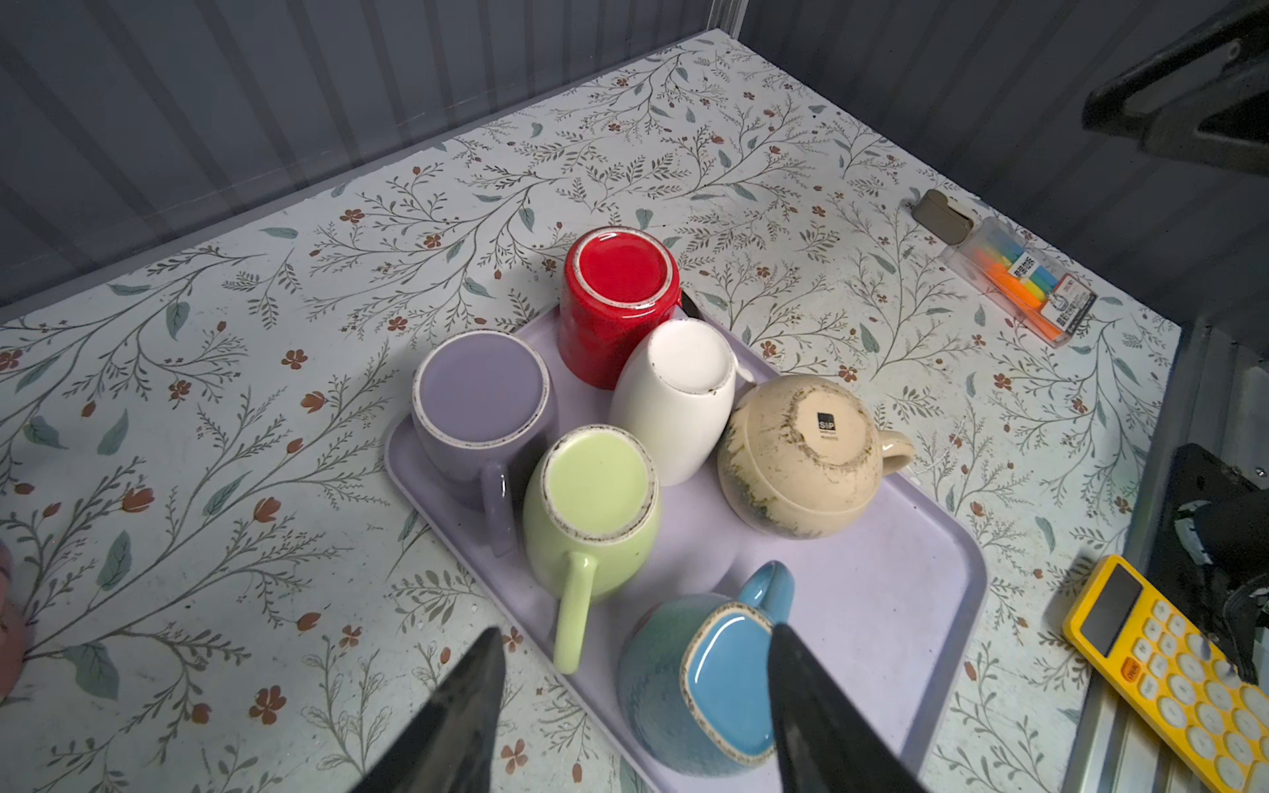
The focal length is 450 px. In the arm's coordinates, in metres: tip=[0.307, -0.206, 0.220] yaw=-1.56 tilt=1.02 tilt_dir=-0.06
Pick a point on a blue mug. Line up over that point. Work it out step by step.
Blue mug: pixel (708, 679)
Where the gripper would land: (593, 677)
Offset right in the picture ≈ 0.043 m
Offset up in the picture ≈ -0.002 m
Picture right, in the arm's axes = (cos(yaw), sin(yaw)) = (cos(-1.56), sin(-1.56)) = (0.011, -1.000)
Picture up, in the arm's axes = (-sin(yaw), cos(yaw)) = (1.000, 0.011)
Move = offset right · picture right + offset up · picture up = 0.043 · (0.011, -1.000) + (-0.002) · (1.000, 0.011) = (-0.002, -0.043) m
New position = tip + move = (0.307, -0.206) + (-0.002, -0.043) = (0.305, -0.249) m
Distance to move = √((-0.002)² + (-0.043)²) = 0.043 m
Lined up to begin with (within 0.02 m)? 0.043 ≥ 0.02, so no
